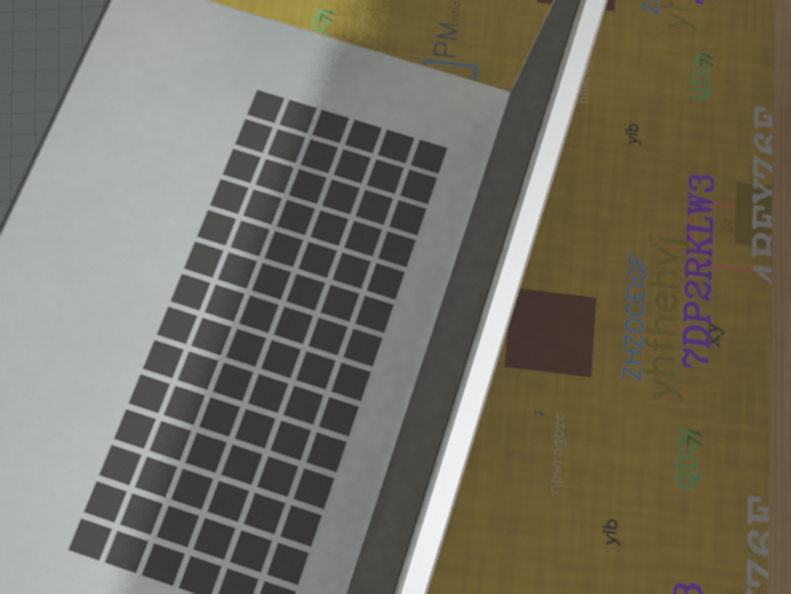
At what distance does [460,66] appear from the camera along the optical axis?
0.611 metres

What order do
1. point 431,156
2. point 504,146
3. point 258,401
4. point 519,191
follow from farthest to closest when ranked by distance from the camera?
point 431,156 → point 258,401 → point 504,146 → point 519,191

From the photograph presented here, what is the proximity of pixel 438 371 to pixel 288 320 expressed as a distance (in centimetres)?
15.0

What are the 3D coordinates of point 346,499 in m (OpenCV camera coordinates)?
(-0.024, 0.100, 0.522)

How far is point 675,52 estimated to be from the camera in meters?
0.617

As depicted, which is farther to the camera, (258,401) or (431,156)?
(431,156)

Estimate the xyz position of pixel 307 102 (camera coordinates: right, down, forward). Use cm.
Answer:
(-4.9, -10.8, 58.8)

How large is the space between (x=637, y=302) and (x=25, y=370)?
1.059ft

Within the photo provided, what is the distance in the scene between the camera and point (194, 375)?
53.8cm

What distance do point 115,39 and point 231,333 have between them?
0.614ft

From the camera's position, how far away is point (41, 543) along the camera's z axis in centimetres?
51.2

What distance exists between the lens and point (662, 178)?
1.944 feet

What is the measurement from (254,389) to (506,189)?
200 millimetres

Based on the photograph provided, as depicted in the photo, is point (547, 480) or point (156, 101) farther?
point (156, 101)

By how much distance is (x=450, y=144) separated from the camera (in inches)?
22.92

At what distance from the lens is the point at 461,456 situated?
31.4 centimetres

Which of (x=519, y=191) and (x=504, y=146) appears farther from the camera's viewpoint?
(x=504, y=146)

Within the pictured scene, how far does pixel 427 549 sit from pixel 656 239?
0.324 m

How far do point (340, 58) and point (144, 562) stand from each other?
0.291 metres

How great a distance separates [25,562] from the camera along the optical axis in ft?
1.671

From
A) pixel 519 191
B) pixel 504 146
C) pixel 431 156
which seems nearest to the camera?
pixel 519 191

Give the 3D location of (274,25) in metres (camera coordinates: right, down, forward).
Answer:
(-0.069, -0.155, 0.602)

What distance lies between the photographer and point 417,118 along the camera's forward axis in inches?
23.08
